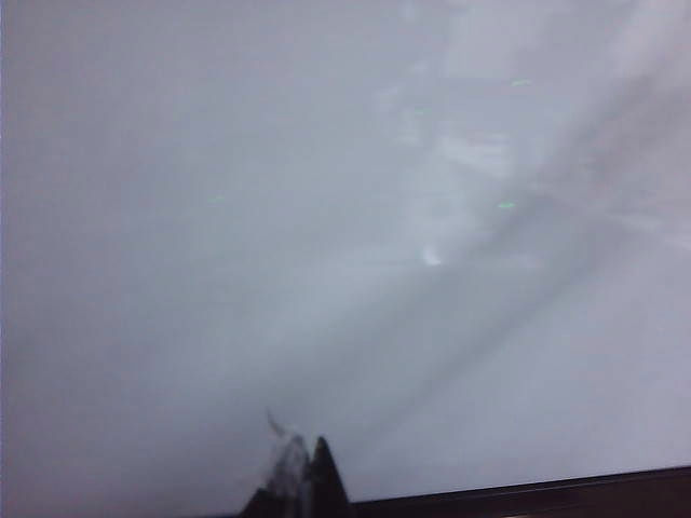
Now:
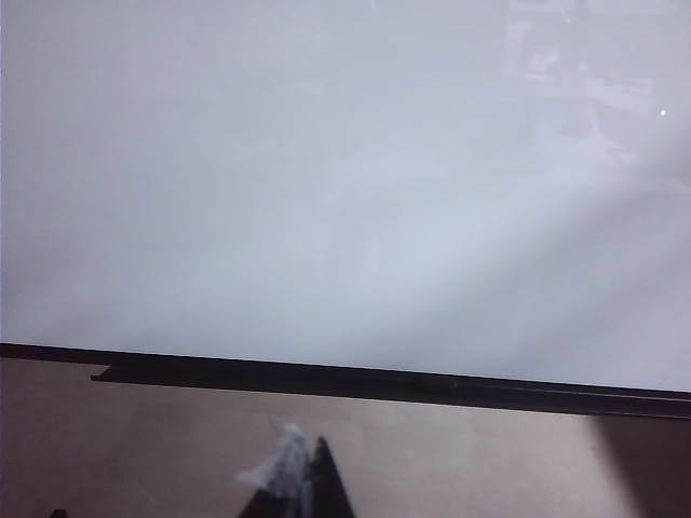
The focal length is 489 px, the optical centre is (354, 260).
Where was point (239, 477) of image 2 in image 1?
out of view
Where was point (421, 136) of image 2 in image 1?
[293, 314]
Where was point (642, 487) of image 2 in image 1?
out of view
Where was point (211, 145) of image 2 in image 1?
[94, 338]
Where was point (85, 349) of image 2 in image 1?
out of view
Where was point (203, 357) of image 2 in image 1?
out of view
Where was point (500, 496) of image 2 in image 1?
out of view
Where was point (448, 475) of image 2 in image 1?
out of view
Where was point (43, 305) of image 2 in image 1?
out of view
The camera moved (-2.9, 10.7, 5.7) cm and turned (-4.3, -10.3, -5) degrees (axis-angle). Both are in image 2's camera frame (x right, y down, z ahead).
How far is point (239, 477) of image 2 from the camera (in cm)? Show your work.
Match in image 1: out of view, so can't triangulate
Estimated depth ≈ 119.2 cm
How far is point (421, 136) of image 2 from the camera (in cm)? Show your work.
Match in image 1: (293, 314)
Lens distortion: small
With the camera's turn undone = (293, 314) rotated by (4.3, 10.3, 5) degrees = (378, 275)
Disparity in y = 275 − 136 = 139 px
Pixels from centre = 275 − 260 = 15 px
Depth = (focal length × move down − pixels from centre × move ahead) / disparity = (489 × 10.7 − 15 × 5.7) / 139 = (5232.3 − 85.5) / 139 = 5146.8 / 139 = 37.0 cm
